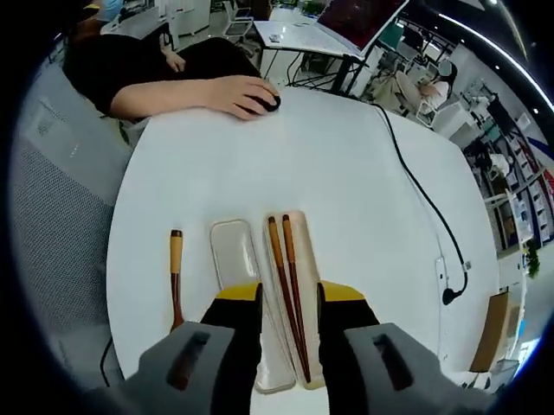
In this image, the depth of the cutlery case located at (291,259) is roughly 21.2 cm.
In this image, the depth of the spot at (364,73) is roughly 149.3 cm.
In this image, the depth of the chopsticks located at (285,286) is roughly 20.0 cm.
In this image, the depth of the spoon located at (175,275) is roughly 17.6 cm.
In this image, the depth of the spot at (299,47) is roughly 30.2 cm.
In this image, the depth of the spot at (287,227) is roughly 22.7 cm.
In the comparison between the spot at (287,255) and the spot at (247,90), the closer to the camera is the spot at (287,255).
From the camera's viewpoint, the closer of the spot at (288,336) and the spot at (284,206) is the spot at (288,336).
